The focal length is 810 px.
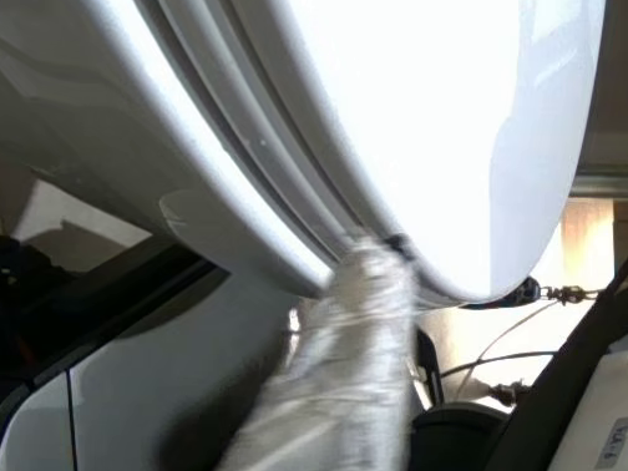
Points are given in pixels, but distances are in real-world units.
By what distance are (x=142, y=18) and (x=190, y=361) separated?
0.294 m

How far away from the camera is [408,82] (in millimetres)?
234

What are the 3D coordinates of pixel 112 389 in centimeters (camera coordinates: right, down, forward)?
(-9.5, 7.6, 41.6)

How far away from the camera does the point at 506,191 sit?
304 mm

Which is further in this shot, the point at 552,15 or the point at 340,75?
the point at 552,15

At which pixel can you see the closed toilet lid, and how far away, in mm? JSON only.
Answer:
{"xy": [428, 23], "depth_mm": 246}

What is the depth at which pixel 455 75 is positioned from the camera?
0.857 ft

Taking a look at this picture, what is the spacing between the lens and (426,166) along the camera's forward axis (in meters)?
0.244

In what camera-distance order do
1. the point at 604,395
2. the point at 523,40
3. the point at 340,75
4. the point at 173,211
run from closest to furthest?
the point at 340,75, the point at 173,211, the point at 523,40, the point at 604,395

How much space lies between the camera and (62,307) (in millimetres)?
433

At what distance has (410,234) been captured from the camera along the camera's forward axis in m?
0.237

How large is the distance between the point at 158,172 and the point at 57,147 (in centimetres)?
4.6

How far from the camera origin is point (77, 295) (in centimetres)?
43.8

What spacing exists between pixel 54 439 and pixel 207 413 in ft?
0.354

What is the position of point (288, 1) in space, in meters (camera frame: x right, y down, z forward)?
(-0.005, -0.051, 0.186)

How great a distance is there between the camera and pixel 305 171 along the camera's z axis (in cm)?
21.8

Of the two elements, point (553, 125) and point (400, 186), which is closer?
point (400, 186)

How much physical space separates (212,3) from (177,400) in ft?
1.013
